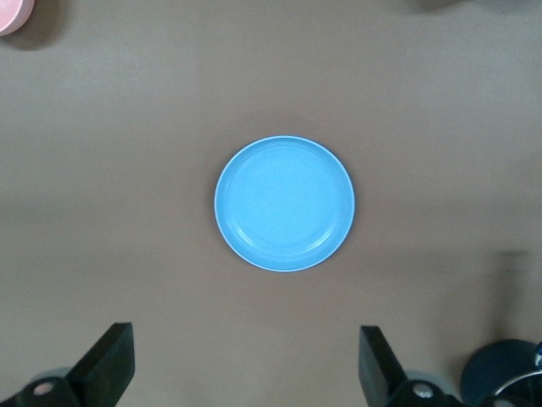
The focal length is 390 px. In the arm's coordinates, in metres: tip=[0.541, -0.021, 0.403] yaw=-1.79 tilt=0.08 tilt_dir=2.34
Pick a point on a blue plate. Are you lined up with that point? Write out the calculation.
Blue plate: pixel (285, 196)
Where the gripper would land: (276, 186)
Gap right in the picture ≈ 0.012 m
Gap up in the picture ≈ -0.014 m
Picture right, in the arm's axes = (cos(yaw), sin(yaw)) = (cos(-1.79), sin(-1.79)) = (-0.217, -0.976)
Picture up, in the arm's axes = (-sin(yaw), cos(yaw)) = (0.976, -0.217)
Move = gap right * picture right + gap up * picture up = 0.012 * (-0.217, -0.976) + (-0.014) * (0.976, -0.217) = (-0.016, -0.009) m
Goal = tip + move = (0.541, -0.021) + (-0.016, -0.009) = (0.525, -0.030) m
Length of the move = sqrt((-0.016)^2 + (-0.009)^2) = 0.018 m
Lined up (within 0.02 m)? 0.018 < 0.02, so yes
